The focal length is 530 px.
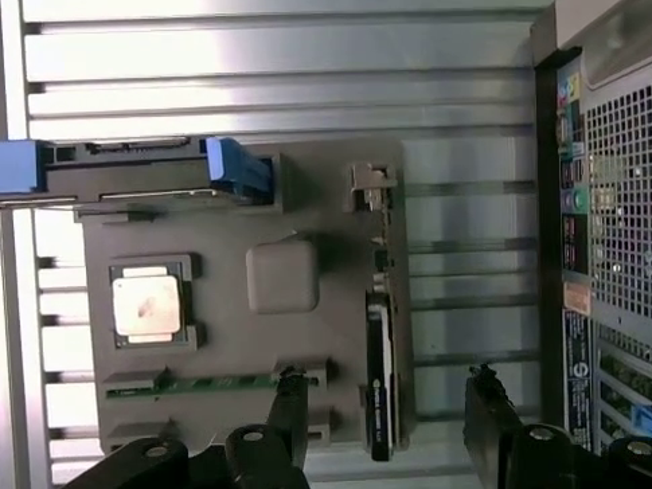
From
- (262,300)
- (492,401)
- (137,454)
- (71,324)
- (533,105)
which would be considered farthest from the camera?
(71,324)

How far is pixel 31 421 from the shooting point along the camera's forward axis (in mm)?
385

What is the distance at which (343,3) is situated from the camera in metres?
0.356

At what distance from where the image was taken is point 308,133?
1.196 ft

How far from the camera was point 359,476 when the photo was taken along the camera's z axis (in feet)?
1.236

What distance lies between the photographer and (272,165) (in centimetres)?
32.3

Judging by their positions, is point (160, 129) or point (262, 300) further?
point (160, 129)

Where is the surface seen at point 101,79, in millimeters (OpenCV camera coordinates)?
(-153, -113, 370)

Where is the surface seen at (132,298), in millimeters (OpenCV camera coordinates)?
(-125, 35, 353)

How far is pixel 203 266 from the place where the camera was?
1.197 ft

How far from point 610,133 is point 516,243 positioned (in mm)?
108

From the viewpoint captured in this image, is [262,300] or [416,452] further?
[416,452]

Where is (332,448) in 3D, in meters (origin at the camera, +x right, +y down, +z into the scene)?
(0.005, 0.143, 0.377)

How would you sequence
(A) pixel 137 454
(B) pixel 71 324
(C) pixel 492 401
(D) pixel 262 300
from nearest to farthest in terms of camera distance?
1. (A) pixel 137 454
2. (C) pixel 492 401
3. (D) pixel 262 300
4. (B) pixel 71 324

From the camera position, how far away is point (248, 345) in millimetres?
368

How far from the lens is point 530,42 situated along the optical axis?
0.350m

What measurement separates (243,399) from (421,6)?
29.4 cm

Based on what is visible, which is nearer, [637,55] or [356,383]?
[637,55]

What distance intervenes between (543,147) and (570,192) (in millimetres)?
36

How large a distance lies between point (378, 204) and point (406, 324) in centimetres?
11.4

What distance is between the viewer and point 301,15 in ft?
1.176

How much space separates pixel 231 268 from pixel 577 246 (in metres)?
0.225

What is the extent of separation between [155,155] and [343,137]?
174 millimetres
